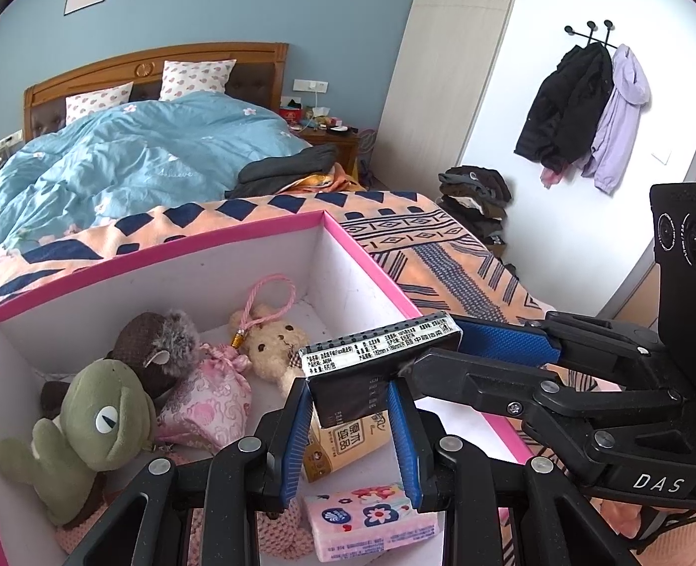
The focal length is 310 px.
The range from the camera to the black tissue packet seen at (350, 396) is 11.2 centimetres.
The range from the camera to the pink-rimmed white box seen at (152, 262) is 17.7 centimetres.
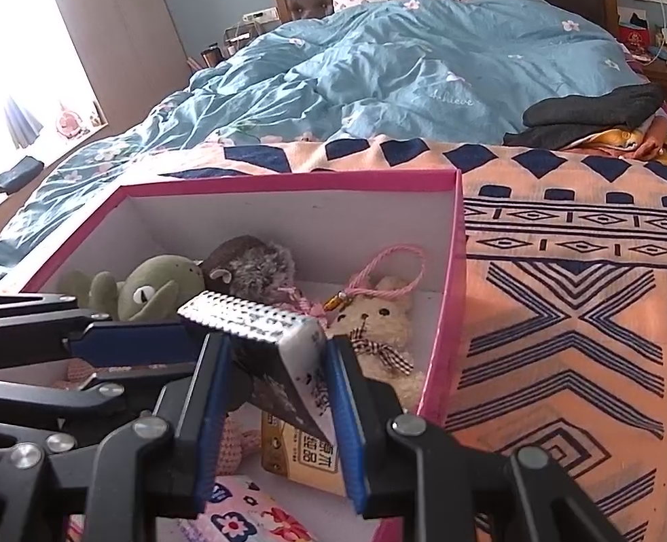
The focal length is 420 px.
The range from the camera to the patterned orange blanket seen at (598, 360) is 22.8 centimetres.
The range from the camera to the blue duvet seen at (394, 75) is 94.9 centimetres.
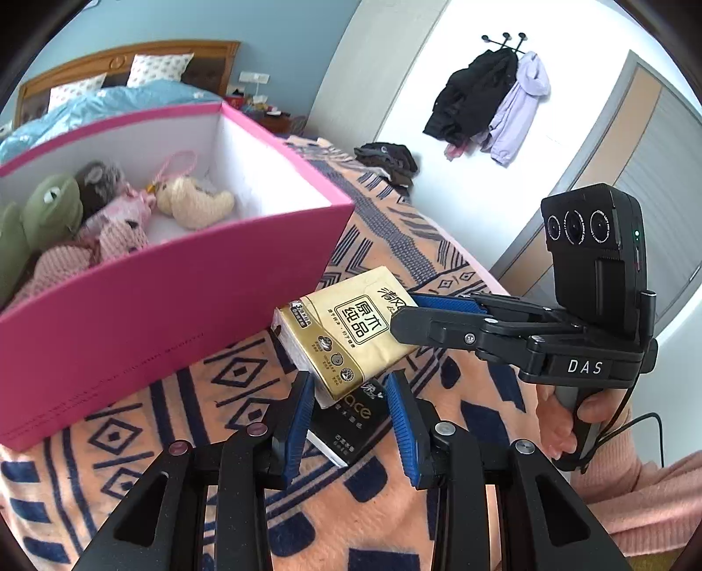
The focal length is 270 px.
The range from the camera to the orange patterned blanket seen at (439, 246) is 40.2 centimetres.
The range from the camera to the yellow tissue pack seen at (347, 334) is 13.2 centimetres.
